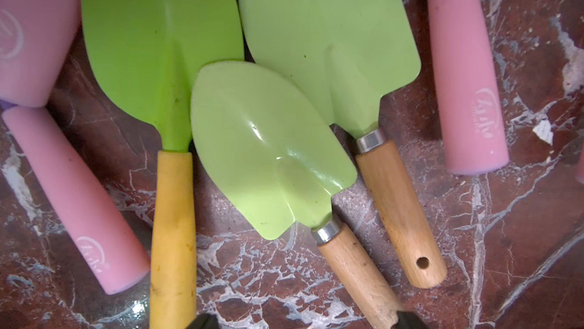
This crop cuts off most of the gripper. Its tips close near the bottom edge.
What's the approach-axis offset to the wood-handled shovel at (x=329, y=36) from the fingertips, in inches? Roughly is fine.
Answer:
3 in
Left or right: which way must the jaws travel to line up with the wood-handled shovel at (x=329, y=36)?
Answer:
right
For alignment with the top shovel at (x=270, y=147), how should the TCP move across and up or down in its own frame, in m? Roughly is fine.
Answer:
left: 0.02 m / up: 0.04 m
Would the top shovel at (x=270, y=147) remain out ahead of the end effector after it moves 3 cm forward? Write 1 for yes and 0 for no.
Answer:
1
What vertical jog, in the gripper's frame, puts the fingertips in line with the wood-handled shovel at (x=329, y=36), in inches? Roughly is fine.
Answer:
up: 4 in
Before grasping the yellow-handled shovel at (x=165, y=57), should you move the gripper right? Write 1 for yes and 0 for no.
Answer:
0
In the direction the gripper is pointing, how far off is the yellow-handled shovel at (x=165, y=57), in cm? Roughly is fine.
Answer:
8 cm
